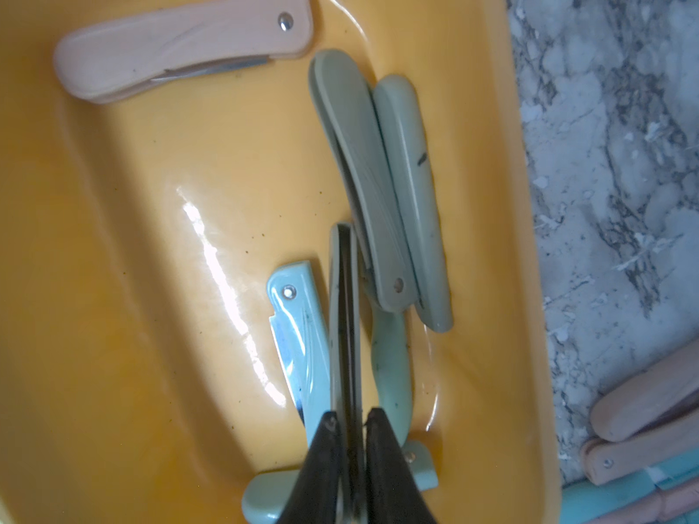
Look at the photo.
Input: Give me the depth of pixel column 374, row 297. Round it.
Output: 5 inches.
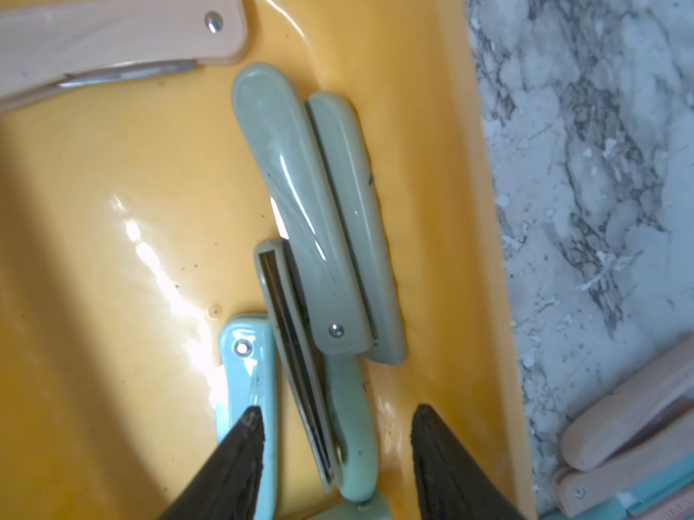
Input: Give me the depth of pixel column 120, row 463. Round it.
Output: 4 inches.
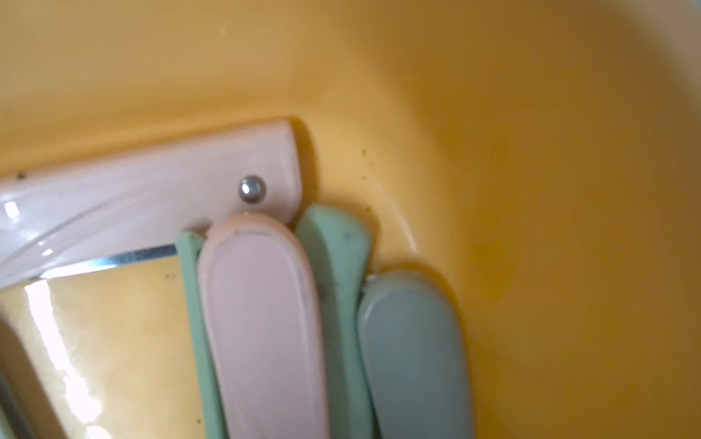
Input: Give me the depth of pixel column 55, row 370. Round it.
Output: 3 inches.
